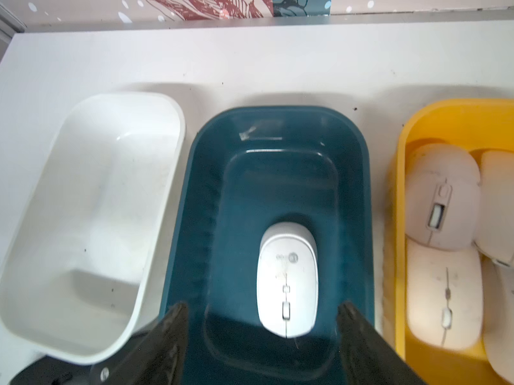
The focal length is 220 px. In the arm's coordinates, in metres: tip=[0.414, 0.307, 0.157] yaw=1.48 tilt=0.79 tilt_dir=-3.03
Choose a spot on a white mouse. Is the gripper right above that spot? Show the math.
White mouse: pixel (287, 280)
Where the gripper would land: (287, 287)
Error right in the image ≈ 0.000 m
Error up in the image ≈ 0.006 m
Image right, in the arm's axes = (cos(yaw), sin(yaw)) = (cos(1.48), sin(1.48)) = (0.091, 0.996)
Image up, in the arm's axes = (-sin(yaw), cos(yaw)) = (-0.996, 0.091)
Move = error right · image right + error up · image up = 0.000 · (0.091, 0.996) + 0.006 · (-0.996, 0.091) = (-0.006, 0.001) m
New position = tip + move = (0.414, 0.307) + (-0.006, 0.001) = (0.408, 0.308) m
Distance to move = √((-0.006)² + 0.001²) = 0.006 m
Lined up (within 0.02 m)? 0.006 < 0.02, so yes
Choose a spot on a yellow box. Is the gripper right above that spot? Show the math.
Yellow box: pixel (491, 116)
Where the gripper would land: (287, 287)
Error right in the image ≈ 0.179 m
Error up in the image ≈ 0.133 m
Image right, in the arm's axes = (cos(yaw), sin(yaw)) = (cos(1.48), sin(1.48)) = (0.091, 0.996)
Image up, in the arm's axes = (-sin(yaw), cos(yaw)) = (-0.996, 0.091)
Move = error right · image right + error up · image up = 0.179 · (0.091, 0.996) + 0.133 · (-0.996, 0.091) = (-0.116, 0.190) m
New position = tip + move = (0.414, 0.307) + (-0.116, 0.190) = (0.298, 0.497) m
Distance to move = √((-0.116)² + 0.190²) = 0.223 m
Lined up (within 0.02 m)? 0.223 ≥ 0.02, so no
